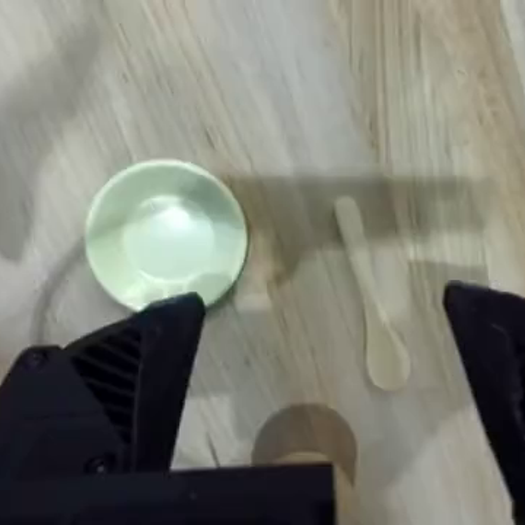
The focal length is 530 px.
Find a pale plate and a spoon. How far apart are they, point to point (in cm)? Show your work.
Pale plate: pixel (165, 236), depth ≈ 27.6 cm
Spoon: pixel (371, 309), depth ≈ 29.8 cm
Difference across the image ≈ 11.6 cm
Depth difference = 29.8 - 27.6 = 2.2 cm
Straight-line distance = √(difference across the image² + depth difference²) = √(11.6² + 2.2²) = 11.8 cm
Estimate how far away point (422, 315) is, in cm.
30.3
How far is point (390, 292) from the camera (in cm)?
29.9
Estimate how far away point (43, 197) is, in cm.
27.1
